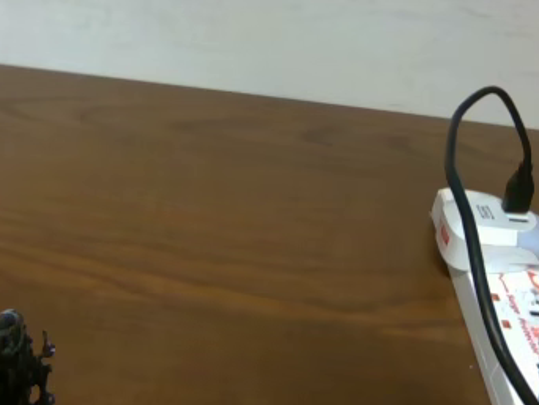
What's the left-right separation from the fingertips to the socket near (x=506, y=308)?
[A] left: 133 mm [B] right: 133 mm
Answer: [B]
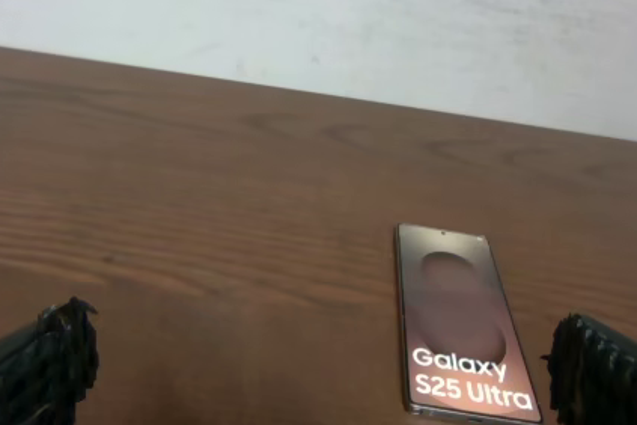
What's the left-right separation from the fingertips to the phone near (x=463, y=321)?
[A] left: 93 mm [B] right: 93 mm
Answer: [B]
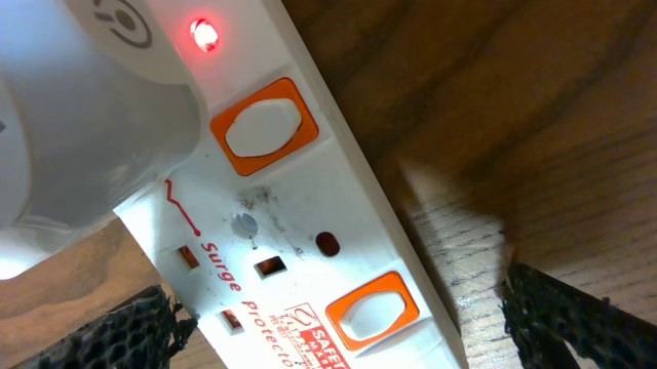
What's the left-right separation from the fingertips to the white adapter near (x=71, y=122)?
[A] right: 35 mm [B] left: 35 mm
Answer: [B]
